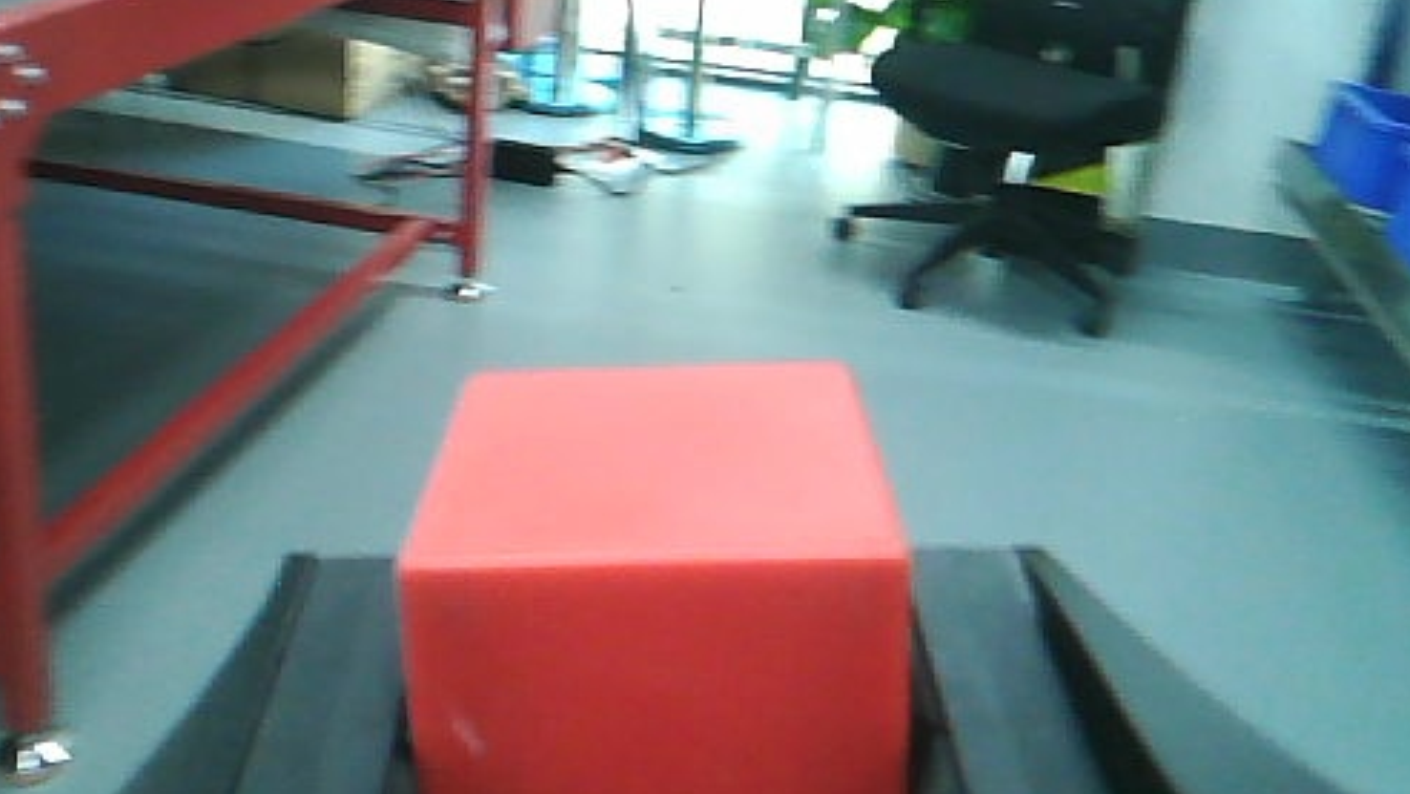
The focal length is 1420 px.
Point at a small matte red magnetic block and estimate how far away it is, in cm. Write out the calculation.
Position in the image: (657, 557)
Edge pixels: (407, 673), (905, 663)
Apparent size = sqrt((905 - 407)^2 + (673 - 663)^2) = 498 px
True size: about 3.2 cm
Distance = focal length * true size / apparent size = 1420 * 3.2 / 498 = 9.1 cm
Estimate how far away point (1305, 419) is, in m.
2.546
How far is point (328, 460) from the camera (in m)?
2.139
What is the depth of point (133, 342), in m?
2.439
